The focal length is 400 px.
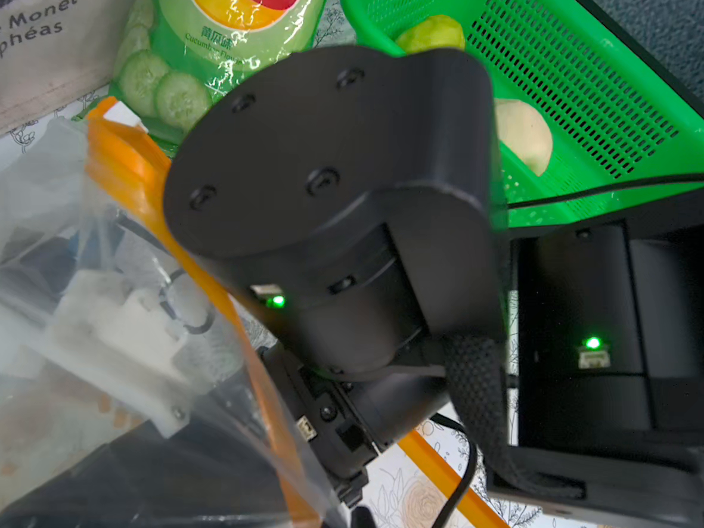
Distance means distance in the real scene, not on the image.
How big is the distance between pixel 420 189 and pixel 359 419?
0.285 ft

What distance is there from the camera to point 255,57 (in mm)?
273

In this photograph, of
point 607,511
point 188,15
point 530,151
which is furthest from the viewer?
point 530,151

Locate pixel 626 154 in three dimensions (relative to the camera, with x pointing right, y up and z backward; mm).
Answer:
(310, 115, -476)

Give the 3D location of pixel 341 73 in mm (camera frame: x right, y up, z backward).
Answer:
(-2, 33, -79)

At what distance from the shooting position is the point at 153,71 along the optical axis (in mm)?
271

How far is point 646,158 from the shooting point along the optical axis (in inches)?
18.37

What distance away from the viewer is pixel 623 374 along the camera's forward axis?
0.096 meters

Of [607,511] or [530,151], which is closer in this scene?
[607,511]

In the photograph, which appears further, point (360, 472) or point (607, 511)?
point (360, 472)

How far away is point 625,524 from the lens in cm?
9.9

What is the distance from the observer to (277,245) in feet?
0.214

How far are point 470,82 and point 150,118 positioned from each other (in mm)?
269

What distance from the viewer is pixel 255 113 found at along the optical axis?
82mm

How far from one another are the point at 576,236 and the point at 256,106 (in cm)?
9.4

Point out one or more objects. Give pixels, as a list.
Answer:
- stiff orange zip strip (128, 160)

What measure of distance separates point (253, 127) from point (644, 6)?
1.760ft

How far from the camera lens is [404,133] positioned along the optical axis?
67 millimetres
